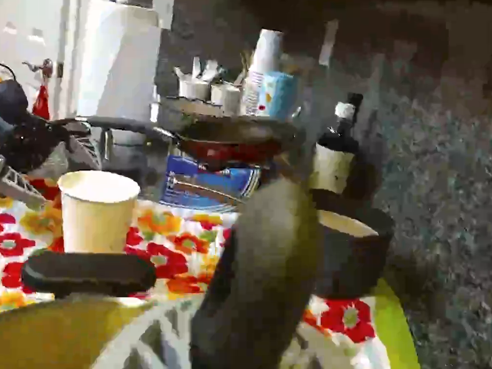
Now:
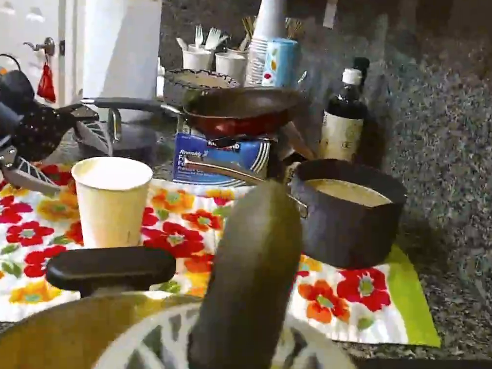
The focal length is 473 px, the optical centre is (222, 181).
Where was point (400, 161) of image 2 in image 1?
[389, 197]
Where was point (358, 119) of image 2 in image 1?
[349, 153]
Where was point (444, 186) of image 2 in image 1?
[432, 223]
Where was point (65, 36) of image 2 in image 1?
[64, 59]
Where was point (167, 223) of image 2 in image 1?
[151, 243]
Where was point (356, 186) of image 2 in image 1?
[345, 217]
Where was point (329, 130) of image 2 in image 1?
[320, 161]
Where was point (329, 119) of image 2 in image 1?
[320, 152]
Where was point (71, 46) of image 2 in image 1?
[69, 68]
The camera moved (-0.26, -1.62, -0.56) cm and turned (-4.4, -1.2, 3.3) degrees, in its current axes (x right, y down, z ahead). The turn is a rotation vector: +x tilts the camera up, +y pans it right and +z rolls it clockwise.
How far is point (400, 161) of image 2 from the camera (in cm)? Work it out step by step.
Same point in image 1: (389, 197)
Lens distortion: small
Without the rotation = (389, 197) rotated by (4.4, 1.2, -3.3) degrees = (400, 151)
Disparity in y = 151 - 161 = -10 px
Pixels from centre = 151 - 181 = -30 px
Depth = (focal length * move down - pixels from centre * move ahead) / disparity = (473 * (-1.62) - (-30) * (-0.56)) / (-10) = (-766.26 - 16.8) / (-10) = -783.06 / (-10) = 78.3 cm
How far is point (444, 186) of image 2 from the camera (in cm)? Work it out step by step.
Same point in image 1: (432, 223)
Lens distortion: too large to triangulate
Depth ~ 65.4 cm
